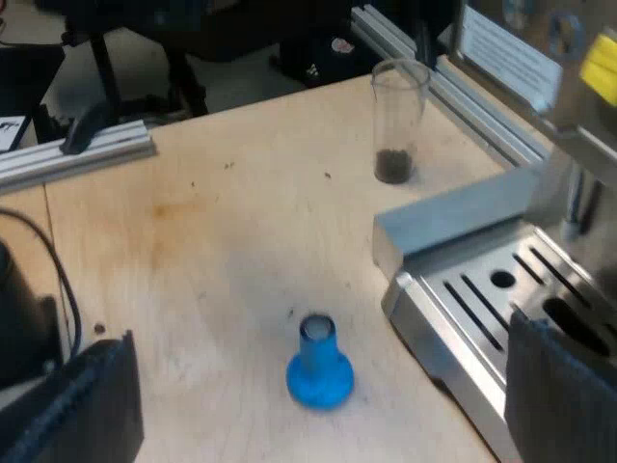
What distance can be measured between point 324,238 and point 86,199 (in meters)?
0.25

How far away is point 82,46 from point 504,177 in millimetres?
2033

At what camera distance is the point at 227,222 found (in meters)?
0.57

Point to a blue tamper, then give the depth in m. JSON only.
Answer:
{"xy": [320, 367], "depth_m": 0.406}

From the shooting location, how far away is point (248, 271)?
1.712 ft

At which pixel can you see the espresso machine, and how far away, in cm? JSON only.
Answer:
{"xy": [540, 87], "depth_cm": 26.7}

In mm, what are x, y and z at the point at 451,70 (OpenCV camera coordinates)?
(158, -201, 696)

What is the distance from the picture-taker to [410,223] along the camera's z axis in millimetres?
487

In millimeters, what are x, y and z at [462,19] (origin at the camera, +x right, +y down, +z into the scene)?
(74, -113, 302)

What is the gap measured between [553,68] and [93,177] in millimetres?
494

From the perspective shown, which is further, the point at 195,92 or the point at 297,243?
the point at 195,92

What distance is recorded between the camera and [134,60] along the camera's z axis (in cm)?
205.8

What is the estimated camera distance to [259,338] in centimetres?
47.2

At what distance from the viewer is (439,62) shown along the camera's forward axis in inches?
28.04

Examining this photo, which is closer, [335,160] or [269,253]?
[269,253]

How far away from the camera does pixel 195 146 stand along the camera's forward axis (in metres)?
0.65

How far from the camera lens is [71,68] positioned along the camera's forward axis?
204.8 centimetres

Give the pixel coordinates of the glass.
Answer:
(397,121)

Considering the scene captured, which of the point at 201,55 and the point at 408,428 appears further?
the point at 201,55

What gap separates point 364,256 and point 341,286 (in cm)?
4.2
